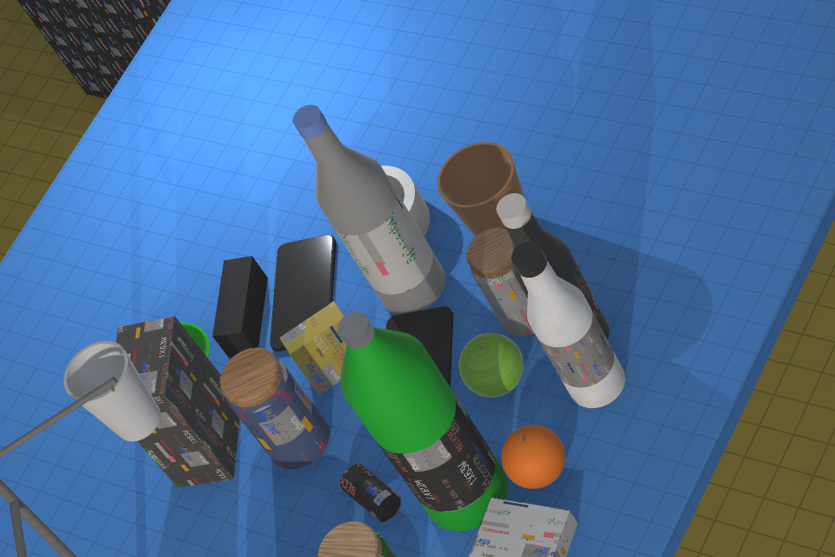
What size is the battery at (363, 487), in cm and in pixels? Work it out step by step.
Real size: about 6.8 cm
Opposite edges: (345, 472), (395, 513)
Size in pixels = sqrt((395 - 345)^2 + (513 - 472)^2) = 65 px
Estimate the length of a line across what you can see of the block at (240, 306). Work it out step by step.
Real size: about 5.2 cm
Opposite edges: (217, 303), (262, 309)
Size in pixels = sqrt((262 - 217)^2 + (309 - 303)^2) = 45 px
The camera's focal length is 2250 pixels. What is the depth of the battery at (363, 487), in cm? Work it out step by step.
Distance = focal length * real size / size in pixels = 2250 * 6.8 / 65 = 235.4 cm
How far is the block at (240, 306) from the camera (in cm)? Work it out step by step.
Distance = focal length * real size / size in pixels = 2250 * 5.2 / 45 = 260.0 cm
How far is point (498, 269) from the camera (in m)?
2.272
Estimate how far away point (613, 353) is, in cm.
226.1
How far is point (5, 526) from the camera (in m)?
2.470
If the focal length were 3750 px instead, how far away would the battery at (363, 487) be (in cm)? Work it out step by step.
Distance = focal length * real size / size in pixels = 3750 * 6.8 / 65 = 392.3 cm
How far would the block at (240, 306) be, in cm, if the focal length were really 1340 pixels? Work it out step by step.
Distance = focal length * real size / size in pixels = 1340 * 5.2 / 45 = 154.8 cm
